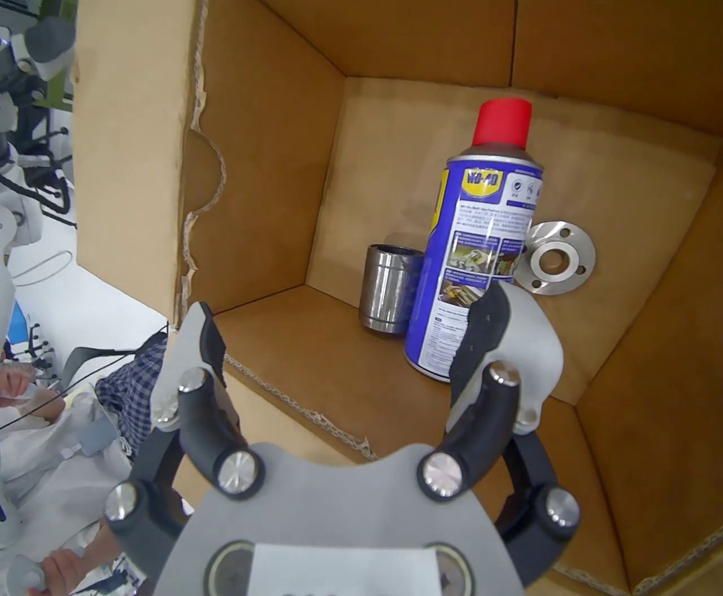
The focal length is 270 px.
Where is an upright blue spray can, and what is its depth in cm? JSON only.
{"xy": [479, 266], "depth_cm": 17.1}
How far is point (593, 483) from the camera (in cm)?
14.5
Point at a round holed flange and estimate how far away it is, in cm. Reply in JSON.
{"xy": [556, 256], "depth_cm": 19.8}
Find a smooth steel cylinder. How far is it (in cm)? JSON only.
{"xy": [390, 294], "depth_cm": 22.1}
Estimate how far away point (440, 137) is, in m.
0.219
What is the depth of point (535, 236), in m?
0.193
